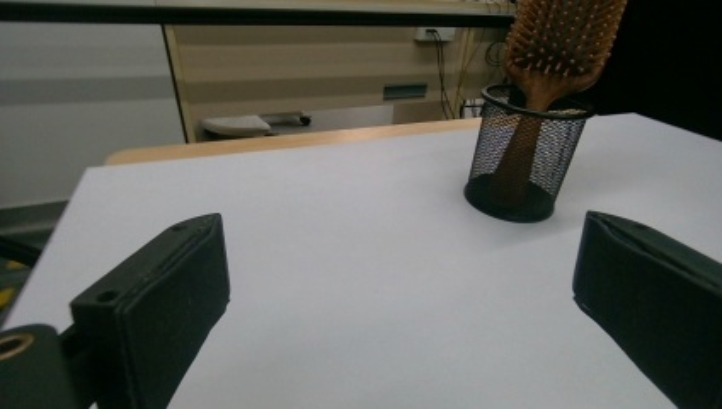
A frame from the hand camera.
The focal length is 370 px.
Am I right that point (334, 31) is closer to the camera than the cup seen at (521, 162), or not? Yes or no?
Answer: No.
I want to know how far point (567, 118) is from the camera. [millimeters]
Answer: 271 mm.
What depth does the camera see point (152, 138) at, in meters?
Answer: 1.297 m.
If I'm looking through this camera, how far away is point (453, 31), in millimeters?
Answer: 1548 mm.
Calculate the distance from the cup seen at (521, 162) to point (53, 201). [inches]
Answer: 60.8 in.
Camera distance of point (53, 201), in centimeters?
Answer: 127.1 cm.
